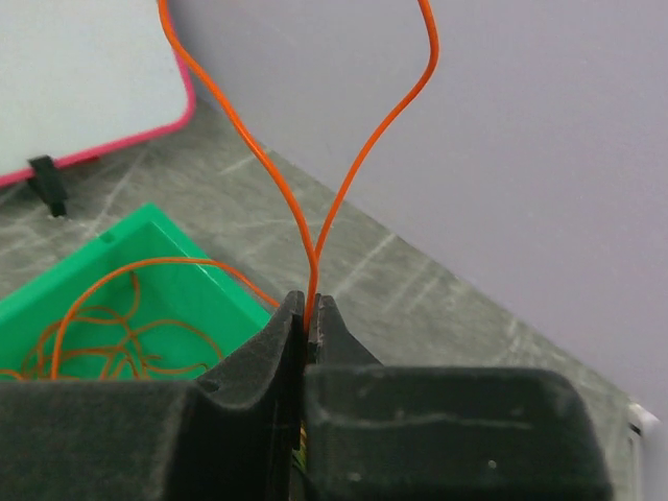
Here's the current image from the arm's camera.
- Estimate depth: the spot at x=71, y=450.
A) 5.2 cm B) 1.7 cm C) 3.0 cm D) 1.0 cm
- C
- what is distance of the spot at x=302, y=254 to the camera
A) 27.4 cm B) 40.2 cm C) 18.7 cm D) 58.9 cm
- B
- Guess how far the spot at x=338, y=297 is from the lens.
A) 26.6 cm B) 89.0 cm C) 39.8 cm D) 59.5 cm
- C
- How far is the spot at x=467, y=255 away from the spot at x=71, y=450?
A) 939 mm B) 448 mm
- B
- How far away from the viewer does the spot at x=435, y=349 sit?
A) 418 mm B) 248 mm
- A
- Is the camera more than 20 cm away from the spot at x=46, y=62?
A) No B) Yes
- B
